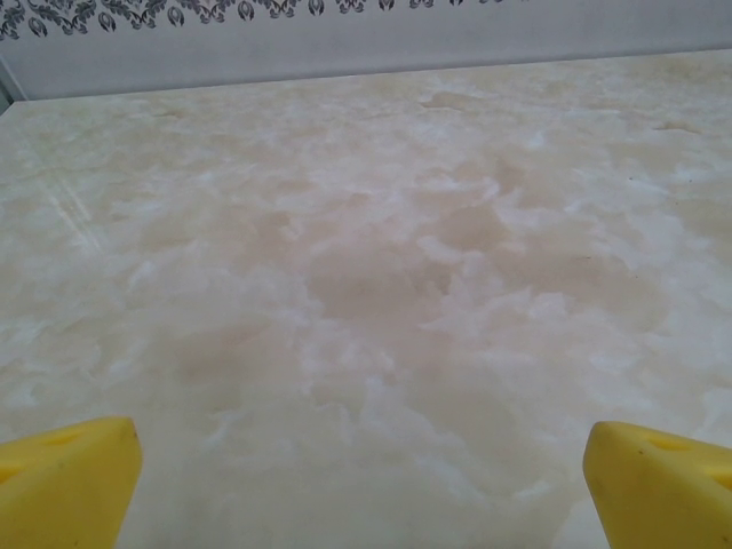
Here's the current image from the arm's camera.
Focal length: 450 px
> Distance from the spot at pixel [549, 111] to the spot at pixel [48, 384] in millimeters? Use a full sentence.
Measured point to point, the spot at pixel [48, 384] and the spot at pixel [549, 111] are 347 mm apart.
> When you look at this photo, can you tell me which of the two, the spot at pixel [461, 501] or the spot at pixel [156, 262], is positioned farther away from the camera that took it? Use a full sentence.
Out of the spot at pixel [461, 501] and the spot at pixel [156, 262], the one further from the camera is the spot at pixel [156, 262].
> farther from camera: the spot at pixel [173, 197] than the spot at pixel [567, 28]? True or false?
False
> What's the distance from my viewpoint to the spot at pixel [48, 384] in millimeters? Use a full sentence.
In camera coordinates, the spot at pixel [48, 384] has a depth of 197 mm.
